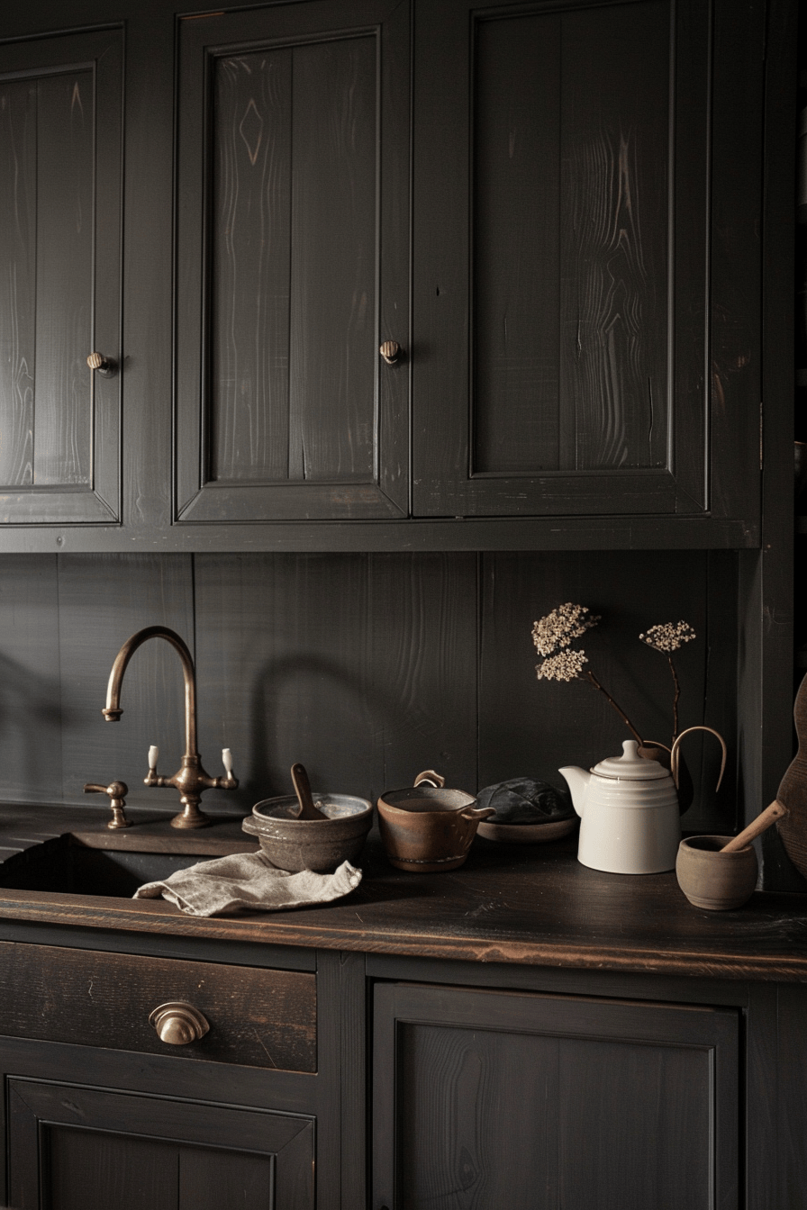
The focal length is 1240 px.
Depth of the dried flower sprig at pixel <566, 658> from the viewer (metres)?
roughly 2.03 m
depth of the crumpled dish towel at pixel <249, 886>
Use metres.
roughly 1.73 m
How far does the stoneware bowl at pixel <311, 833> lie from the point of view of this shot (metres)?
roughly 1.78 m
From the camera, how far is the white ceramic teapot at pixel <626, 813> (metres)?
roughly 1.81 m
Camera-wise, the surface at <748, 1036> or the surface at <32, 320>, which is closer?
the surface at <748, 1036>
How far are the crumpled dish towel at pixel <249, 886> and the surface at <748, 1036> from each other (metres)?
roughly 0.69 m
